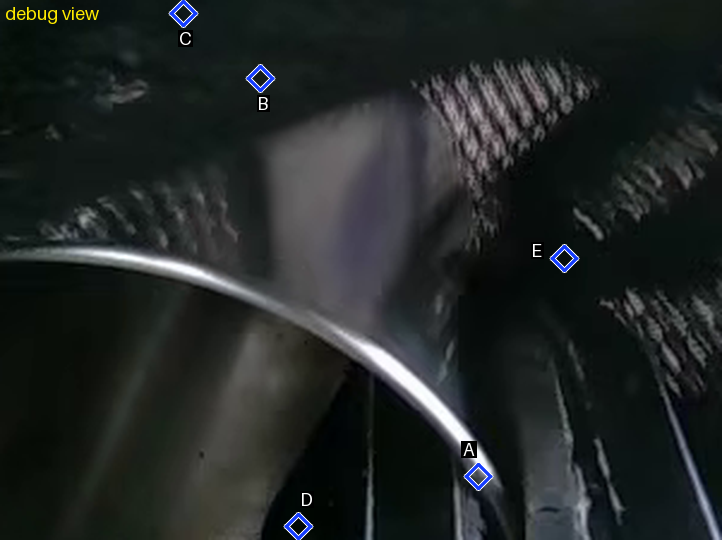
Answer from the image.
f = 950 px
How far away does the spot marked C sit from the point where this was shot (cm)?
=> 6.1 centimeters
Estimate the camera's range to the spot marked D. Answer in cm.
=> 6.4 centimeters
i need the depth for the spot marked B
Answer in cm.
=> 6.4 centimeters
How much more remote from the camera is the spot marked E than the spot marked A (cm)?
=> 2.3 centimeters
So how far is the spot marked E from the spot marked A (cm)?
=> 3.0 centimeters
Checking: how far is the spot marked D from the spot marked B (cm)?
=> 3.0 centimeters
